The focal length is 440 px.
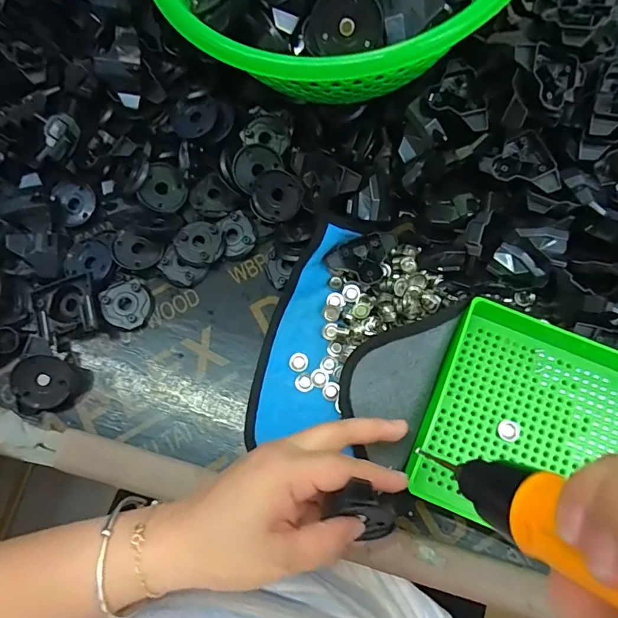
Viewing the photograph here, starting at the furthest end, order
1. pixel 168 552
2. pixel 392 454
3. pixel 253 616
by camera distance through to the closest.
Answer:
pixel 392 454, pixel 253 616, pixel 168 552

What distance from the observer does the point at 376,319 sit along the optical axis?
13.91 inches

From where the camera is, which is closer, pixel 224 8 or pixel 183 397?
pixel 224 8

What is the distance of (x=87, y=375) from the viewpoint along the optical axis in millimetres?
357

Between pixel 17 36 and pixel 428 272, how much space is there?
0.405m

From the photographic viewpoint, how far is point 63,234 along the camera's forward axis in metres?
0.391

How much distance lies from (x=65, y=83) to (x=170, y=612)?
1.387ft

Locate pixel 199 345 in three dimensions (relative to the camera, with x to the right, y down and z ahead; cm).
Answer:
(-9.1, 3.0, 36.4)

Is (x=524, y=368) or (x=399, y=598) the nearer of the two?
(x=524, y=368)

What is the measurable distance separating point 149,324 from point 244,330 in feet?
0.263

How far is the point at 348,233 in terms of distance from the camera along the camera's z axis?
36.4cm

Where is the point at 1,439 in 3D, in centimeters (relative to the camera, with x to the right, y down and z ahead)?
(-23.4, 10.0, 33.6)

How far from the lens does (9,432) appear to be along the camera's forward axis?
0.339 m

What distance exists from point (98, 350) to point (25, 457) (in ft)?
0.308

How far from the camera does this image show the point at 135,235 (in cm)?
38.2

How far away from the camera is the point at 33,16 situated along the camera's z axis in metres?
0.378

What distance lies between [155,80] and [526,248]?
338mm

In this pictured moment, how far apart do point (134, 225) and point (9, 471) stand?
21.52 inches

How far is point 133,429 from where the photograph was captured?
1.136 ft

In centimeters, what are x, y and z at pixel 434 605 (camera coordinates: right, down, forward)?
(10.7, 25.3, 37.6)

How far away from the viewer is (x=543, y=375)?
33.6cm

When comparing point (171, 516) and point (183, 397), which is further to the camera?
point (183, 397)

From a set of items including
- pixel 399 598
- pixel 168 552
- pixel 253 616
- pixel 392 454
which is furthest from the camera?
pixel 399 598
